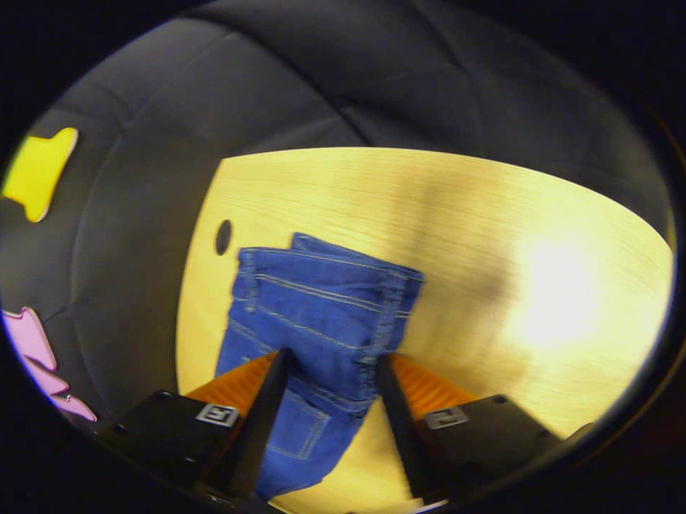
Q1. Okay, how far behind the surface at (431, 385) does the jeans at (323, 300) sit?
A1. 5.8 cm

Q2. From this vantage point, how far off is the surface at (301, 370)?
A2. 14.0 cm

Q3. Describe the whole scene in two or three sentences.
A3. A gripper with black and orange fingers is positioned over a folded piece of blue denim on a light wooden surface. Dark, creased material surrounds the surface, with a yellow shape and a pink shape visible at the left. A bright glare reflects off the wood on the right side.

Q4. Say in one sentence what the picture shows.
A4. The picture shows a gripper reaching over folded blue denim jeans on a pale wooden surface.

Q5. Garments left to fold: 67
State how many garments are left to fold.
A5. 67 garments

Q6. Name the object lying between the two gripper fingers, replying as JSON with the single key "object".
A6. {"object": "folded blue jeans"}

